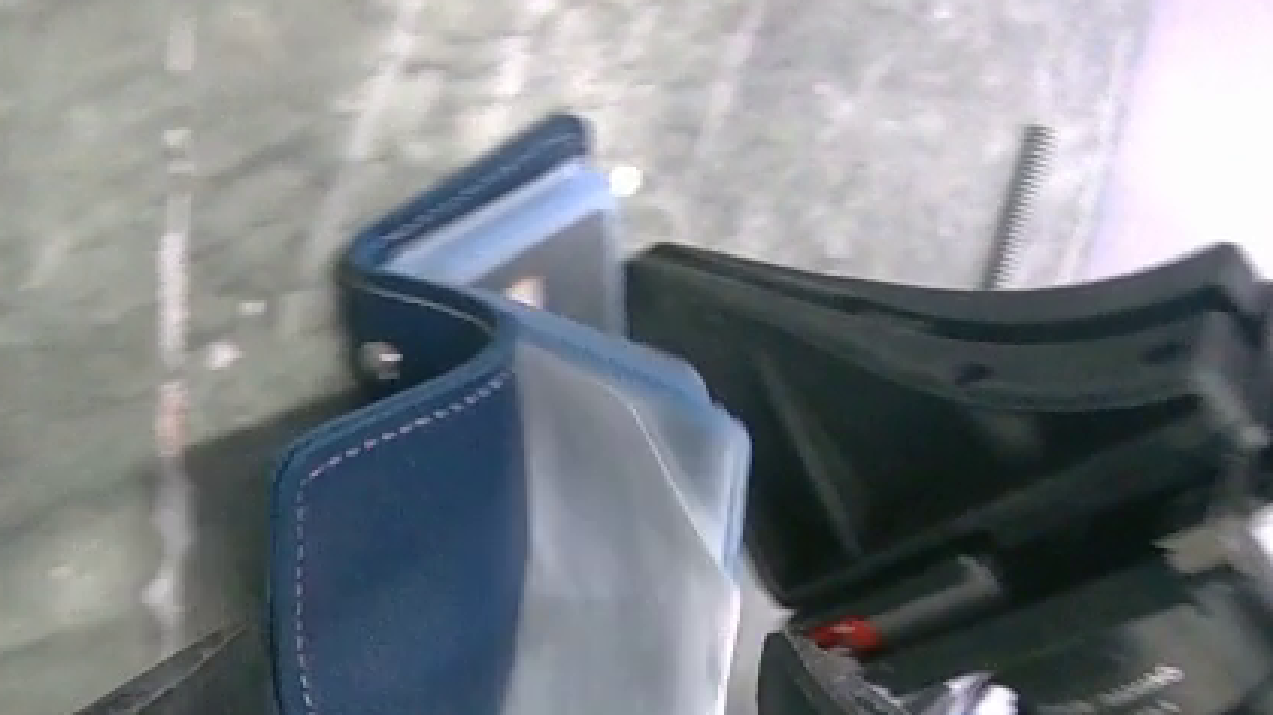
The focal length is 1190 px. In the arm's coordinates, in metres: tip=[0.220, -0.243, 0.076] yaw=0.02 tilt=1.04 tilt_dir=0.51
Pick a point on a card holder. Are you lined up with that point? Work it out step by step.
Card holder: at (504, 543)
Spot straight below the gripper: (369, 588)
Error right in the image ≈ 0.031 m
Error up in the image ≈ -0.006 m (measured in the arm's xy plane; from this camera angle, the point appears above the landing spot)
Image right, in the arm's axes = (cos(yaw), sin(yaw)) = (cos(0.02), sin(0.02)) = (1.000, 0.020)
Image up, in the arm's axes = (-sin(yaw), cos(yaw)) = (-0.020, 1.000)
Move = error right × image right + error up × image up = 0.031 × (1.000, 0.020) + (-0.006) × (-0.020, 1.000) = (0.031, -0.005) m
Target = tip + move = (0.220, -0.243) + (0.031, -0.005) = (0.251, -0.248) m
Distance to move = √(0.031² + (-0.005)²) = 0.031 m
Lined up (within 0.02 m)? 0.031 ≥ 0.02, so no
